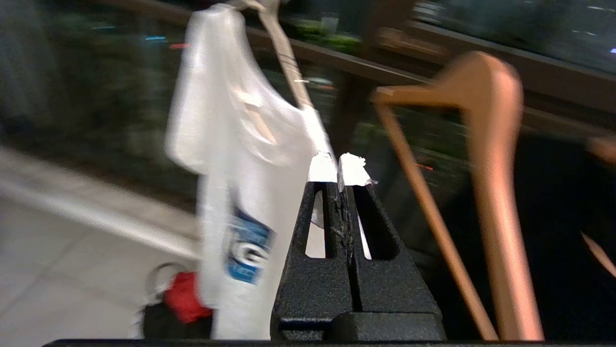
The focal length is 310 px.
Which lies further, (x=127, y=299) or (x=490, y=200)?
(x=127, y=299)

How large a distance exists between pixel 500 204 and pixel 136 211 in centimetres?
149.7

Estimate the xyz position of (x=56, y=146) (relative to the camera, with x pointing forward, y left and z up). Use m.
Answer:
(1.420, 1.157, 0.129)

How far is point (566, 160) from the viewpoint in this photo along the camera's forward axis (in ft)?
1.236

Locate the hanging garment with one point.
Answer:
(231,158)

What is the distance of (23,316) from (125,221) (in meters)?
0.474

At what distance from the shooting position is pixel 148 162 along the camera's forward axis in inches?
51.51

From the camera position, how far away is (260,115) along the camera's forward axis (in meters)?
0.316

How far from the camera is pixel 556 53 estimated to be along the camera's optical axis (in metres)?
0.759

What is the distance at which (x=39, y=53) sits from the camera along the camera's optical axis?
1.125 meters

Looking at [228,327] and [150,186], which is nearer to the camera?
[228,327]

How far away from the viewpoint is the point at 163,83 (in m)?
1.047

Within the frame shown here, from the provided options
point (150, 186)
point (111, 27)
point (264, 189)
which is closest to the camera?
point (264, 189)

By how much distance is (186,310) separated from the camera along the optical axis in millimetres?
948

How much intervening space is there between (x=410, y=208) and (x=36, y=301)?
4.821 ft

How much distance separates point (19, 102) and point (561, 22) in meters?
1.920

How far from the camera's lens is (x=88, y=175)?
1469 mm

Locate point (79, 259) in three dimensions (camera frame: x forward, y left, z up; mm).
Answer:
(1372, 1017, -374)
